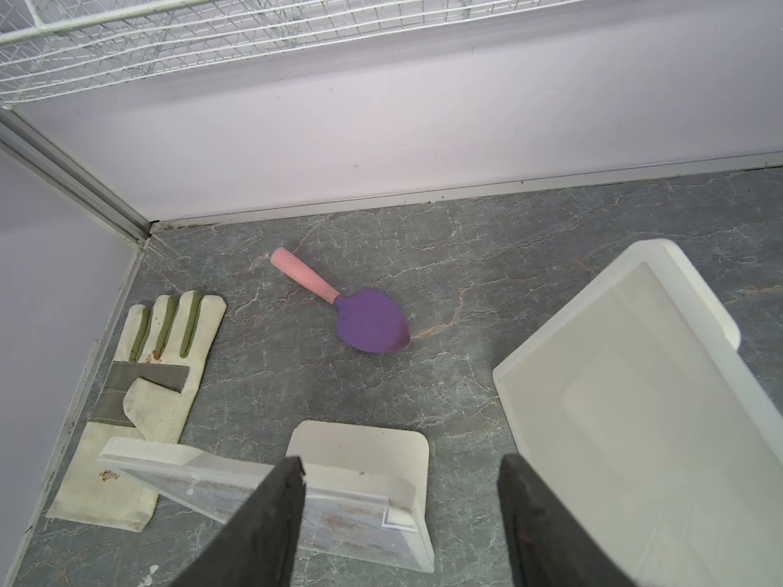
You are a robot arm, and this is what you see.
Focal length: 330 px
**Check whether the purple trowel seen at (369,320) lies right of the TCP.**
No

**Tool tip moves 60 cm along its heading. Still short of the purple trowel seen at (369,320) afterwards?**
No

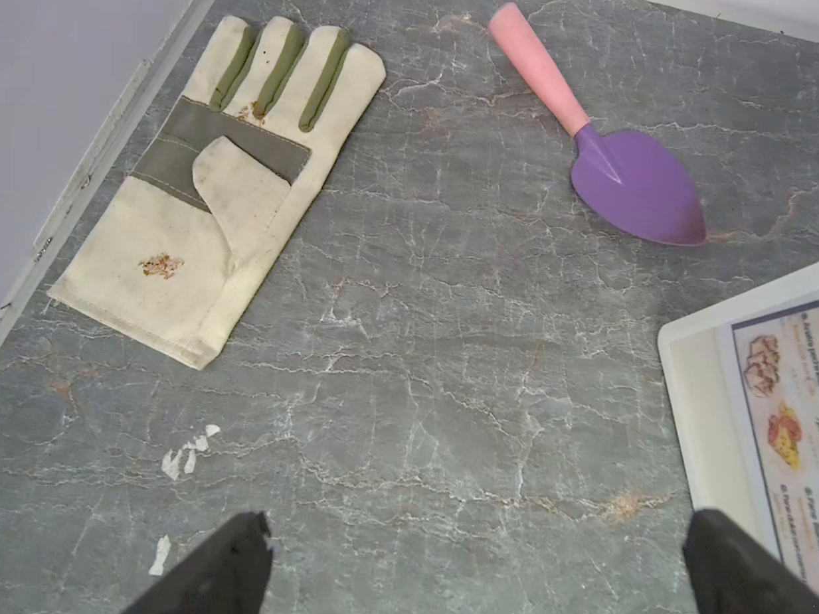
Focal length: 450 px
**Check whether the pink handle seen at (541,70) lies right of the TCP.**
Yes

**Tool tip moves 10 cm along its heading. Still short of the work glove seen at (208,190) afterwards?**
Yes

